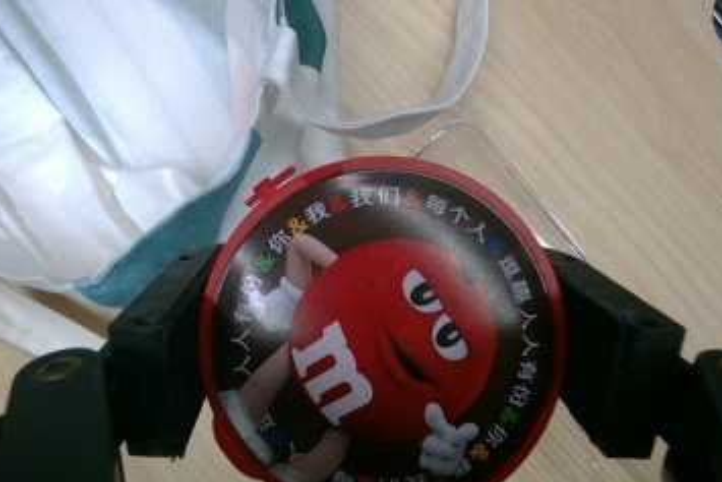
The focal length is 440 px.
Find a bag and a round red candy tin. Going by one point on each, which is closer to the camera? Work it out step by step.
Bag: at (104, 114), depth ≈ 25.8 cm
Round red candy tin: at (383, 350), depth ≈ 7.4 cm
Compare the depths: 7.4 < 25.8
Closer to the camera: round red candy tin
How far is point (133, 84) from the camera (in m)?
0.26
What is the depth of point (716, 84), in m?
0.28
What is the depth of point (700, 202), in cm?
27.7
